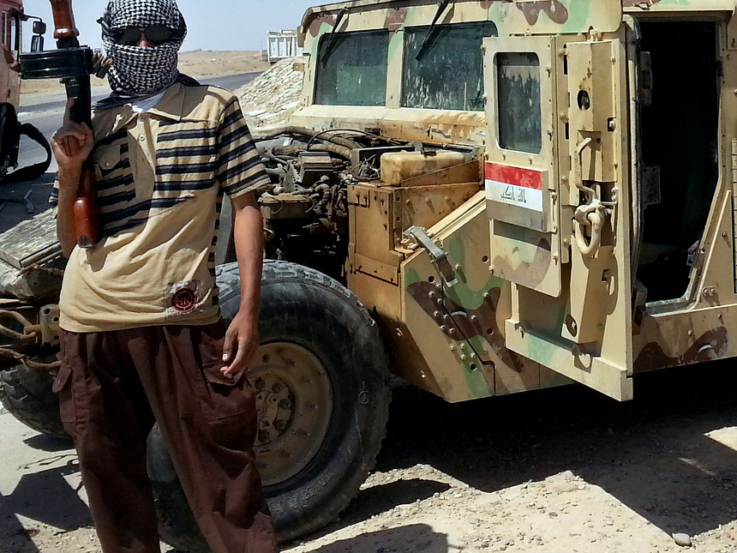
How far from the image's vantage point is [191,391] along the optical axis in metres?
3.41

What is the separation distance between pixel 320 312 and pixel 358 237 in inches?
19.5

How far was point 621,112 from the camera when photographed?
384 cm

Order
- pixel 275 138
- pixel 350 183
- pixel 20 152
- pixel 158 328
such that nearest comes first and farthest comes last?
pixel 158 328 < pixel 350 183 < pixel 275 138 < pixel 20 152

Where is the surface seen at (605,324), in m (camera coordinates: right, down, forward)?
(0.79, 0.16, 4.07)

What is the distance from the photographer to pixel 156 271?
3370mm

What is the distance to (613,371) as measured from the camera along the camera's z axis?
4.01m

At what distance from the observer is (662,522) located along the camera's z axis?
420 cm

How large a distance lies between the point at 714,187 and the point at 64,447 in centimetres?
307

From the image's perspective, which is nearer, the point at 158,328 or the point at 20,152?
the point at 158,328

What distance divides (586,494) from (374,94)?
2.31 meters

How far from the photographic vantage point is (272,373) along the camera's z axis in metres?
4.26

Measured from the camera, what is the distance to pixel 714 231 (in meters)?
4.56

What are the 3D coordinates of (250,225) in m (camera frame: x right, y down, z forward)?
(-0.32, -0.14, 3.39)

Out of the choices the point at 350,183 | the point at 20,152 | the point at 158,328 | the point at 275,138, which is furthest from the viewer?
the point at 20,152

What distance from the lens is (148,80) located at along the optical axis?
3.48m

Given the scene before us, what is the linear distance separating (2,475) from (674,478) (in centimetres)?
281

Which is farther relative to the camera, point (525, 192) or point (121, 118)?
point (525, 192)

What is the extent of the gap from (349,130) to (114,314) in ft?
8.47

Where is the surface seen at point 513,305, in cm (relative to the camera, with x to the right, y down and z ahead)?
(54, 11, 453)

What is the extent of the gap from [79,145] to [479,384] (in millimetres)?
1887

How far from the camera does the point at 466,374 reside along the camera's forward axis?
456 cm

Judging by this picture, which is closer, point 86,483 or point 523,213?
point 86,483
